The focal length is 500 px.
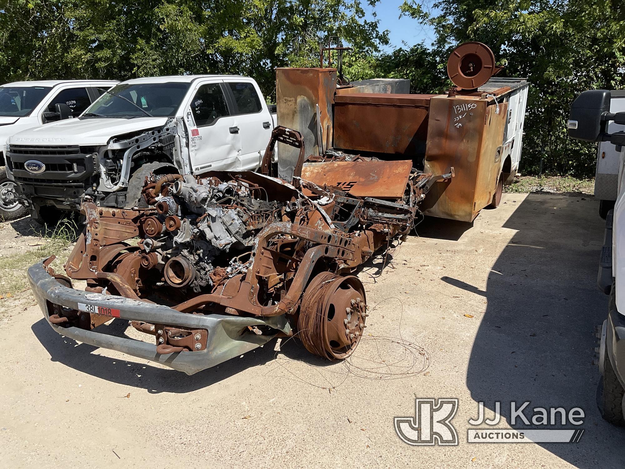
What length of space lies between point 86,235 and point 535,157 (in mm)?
9981

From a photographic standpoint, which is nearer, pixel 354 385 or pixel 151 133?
pixel 354 385

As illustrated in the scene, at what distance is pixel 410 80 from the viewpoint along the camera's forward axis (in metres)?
11.5

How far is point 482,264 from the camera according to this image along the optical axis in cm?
608

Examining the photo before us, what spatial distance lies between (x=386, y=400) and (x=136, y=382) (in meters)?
1.91

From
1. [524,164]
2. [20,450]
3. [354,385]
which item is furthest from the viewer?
[524,164]

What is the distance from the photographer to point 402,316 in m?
4.75

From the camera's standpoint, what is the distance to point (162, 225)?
13.5 ft

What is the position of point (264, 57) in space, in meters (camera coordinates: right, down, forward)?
(-1.30, -4.84, 13.61)

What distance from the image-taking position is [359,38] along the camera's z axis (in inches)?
563

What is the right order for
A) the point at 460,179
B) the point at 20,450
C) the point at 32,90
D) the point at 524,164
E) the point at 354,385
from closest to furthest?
the point at 20,450 → the point at 354,385 → the point at 460,179 → the point at 32,90 → the point at 524,164

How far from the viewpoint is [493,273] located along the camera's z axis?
5801 mm

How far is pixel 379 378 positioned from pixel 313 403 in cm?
58

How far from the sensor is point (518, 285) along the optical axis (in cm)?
542

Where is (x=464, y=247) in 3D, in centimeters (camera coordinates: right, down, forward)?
(204, 18, 669)

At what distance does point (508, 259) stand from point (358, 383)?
10.9 ft

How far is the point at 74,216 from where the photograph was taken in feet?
25.9

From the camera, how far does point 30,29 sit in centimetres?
1418

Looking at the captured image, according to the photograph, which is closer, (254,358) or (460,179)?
(254,358)

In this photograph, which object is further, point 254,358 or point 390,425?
point 254,358

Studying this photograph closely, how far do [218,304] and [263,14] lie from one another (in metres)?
11.6

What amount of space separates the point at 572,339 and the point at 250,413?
2.81 metres

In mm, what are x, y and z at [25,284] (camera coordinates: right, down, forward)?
(-3240, 559, 5613)
